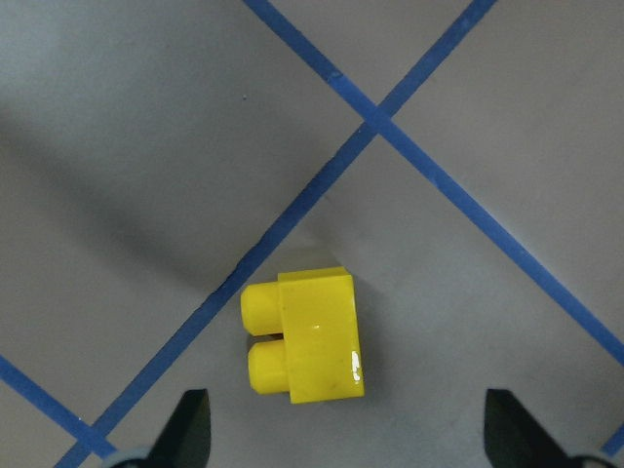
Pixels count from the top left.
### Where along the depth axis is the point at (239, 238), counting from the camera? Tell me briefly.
The point at (239, 238) appears at a camera distance of 0.250 meters.

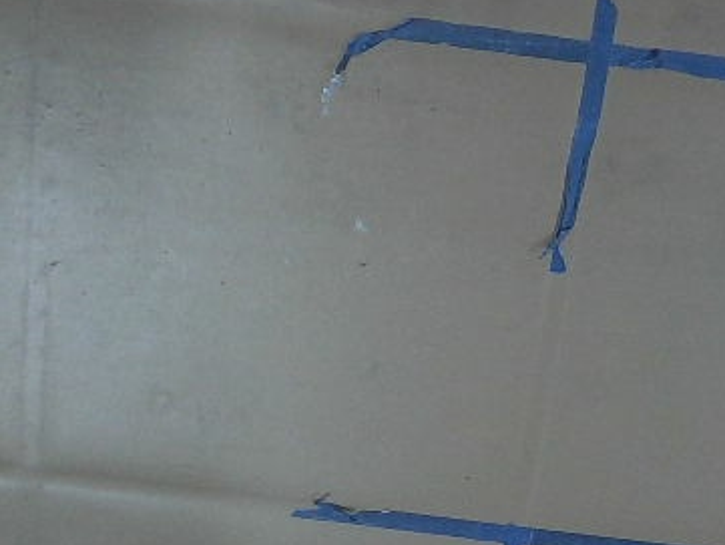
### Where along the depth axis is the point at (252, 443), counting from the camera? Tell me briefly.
The point at (252, 443) appears at a camera distance of 0.470 meters.

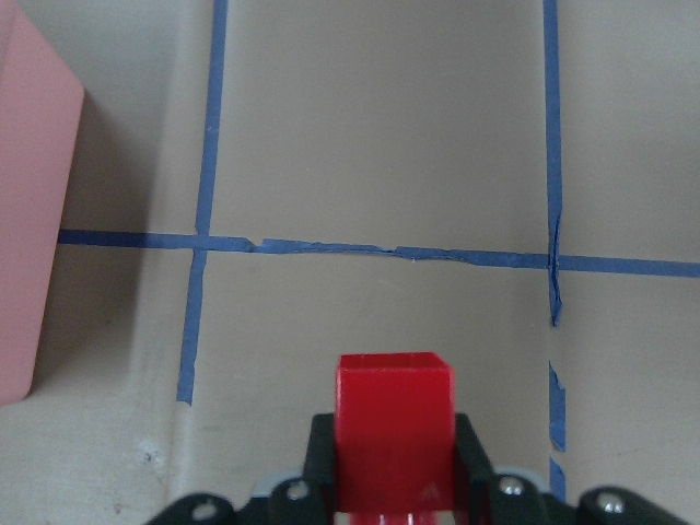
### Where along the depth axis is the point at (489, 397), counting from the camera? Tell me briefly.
The point at (489, 397) appears at a camera distance of 0.324 meters.

